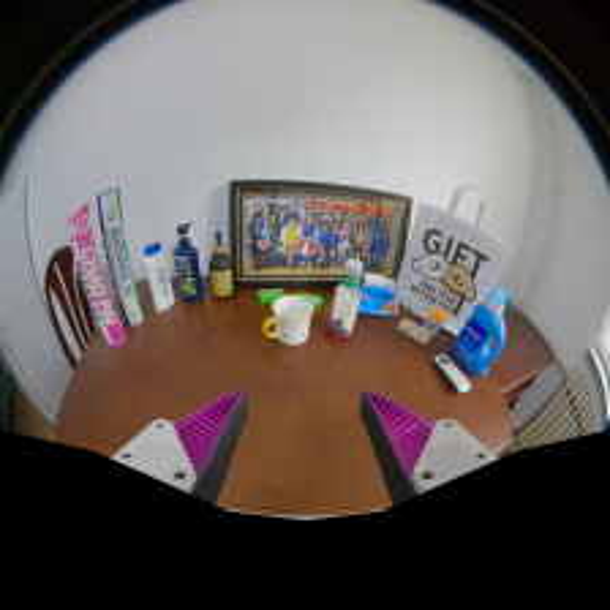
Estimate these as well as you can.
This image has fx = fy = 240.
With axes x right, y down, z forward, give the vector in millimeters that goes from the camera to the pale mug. (-38, 69, 549)
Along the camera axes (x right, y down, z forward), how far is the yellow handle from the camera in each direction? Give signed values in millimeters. (-87, 43, 533)
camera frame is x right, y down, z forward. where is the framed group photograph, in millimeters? (-77, -220, 715)
